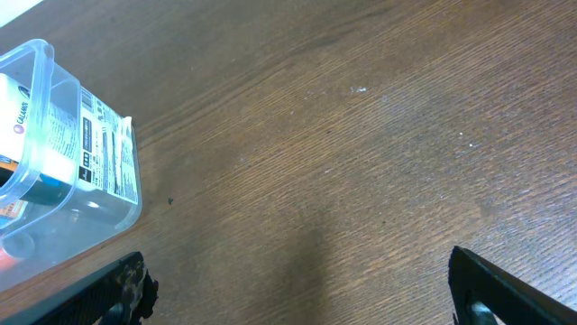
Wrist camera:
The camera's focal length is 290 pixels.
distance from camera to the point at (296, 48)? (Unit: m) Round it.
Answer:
Roughly 0.27 m
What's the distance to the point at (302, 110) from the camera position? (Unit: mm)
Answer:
Roughly 239 mm
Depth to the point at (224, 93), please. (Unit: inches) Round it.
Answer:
Roughly 11 in
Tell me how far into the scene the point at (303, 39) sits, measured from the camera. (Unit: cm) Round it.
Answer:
Roughly 27 cm
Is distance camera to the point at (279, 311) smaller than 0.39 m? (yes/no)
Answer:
Yes
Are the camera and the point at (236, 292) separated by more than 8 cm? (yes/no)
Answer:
Yes
